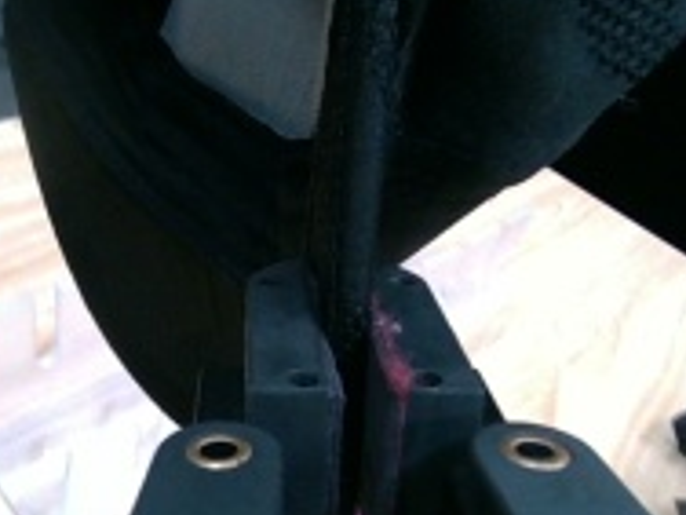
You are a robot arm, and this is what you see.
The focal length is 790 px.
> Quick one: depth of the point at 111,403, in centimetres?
Around 33.0 centimetres
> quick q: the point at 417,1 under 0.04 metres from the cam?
No
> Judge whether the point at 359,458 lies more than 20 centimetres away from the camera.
No
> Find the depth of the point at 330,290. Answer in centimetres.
Around 9.4 centimetres
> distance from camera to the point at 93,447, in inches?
Around 12.3 inches
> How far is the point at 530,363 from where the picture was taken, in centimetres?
Around 44.8 centimetres
